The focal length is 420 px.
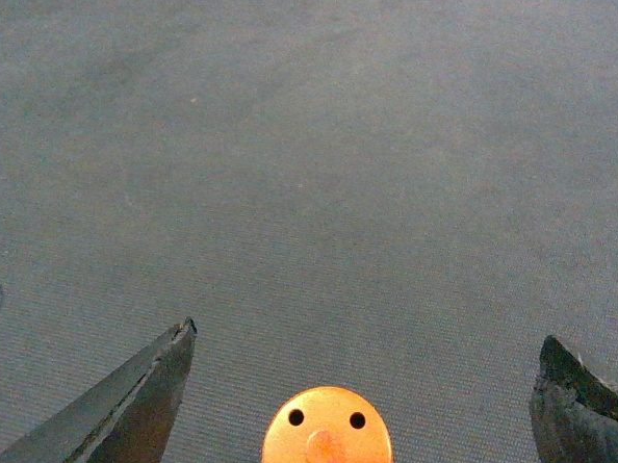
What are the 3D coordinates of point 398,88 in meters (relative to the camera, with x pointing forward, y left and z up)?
(0.453, -0.097, 0.154)

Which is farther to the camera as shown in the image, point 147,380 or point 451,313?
point 451,313

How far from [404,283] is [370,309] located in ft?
0.102

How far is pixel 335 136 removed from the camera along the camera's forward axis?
397 millimetres

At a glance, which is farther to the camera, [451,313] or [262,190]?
[262,190]

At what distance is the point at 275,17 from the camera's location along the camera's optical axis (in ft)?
1.974

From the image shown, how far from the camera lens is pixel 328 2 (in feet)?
2.079

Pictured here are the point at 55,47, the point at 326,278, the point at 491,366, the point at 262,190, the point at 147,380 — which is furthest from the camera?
the point at 55,47

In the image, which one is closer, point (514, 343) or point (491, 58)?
point (514, 343)

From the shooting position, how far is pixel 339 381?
0.768ft

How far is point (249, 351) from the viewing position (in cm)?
24.9

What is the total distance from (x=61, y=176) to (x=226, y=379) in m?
0.254

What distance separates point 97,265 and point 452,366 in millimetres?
247

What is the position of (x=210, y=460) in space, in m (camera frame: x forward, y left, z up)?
(0.210, 0.050, -0.117)

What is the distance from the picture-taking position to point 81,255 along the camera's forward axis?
307 millimetres

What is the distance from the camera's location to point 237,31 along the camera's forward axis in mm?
571

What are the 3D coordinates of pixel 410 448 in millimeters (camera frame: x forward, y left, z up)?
(209, -52, -111)

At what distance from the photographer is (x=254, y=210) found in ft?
1.084

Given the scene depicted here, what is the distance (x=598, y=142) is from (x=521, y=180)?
0.337 ft

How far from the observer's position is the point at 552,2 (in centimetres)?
60.8

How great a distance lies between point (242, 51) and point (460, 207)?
0.351 m

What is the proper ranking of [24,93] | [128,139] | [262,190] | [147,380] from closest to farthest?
[147,380] → [262,190] → [128,139] → [24,93]

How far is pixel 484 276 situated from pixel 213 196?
0.215 metres
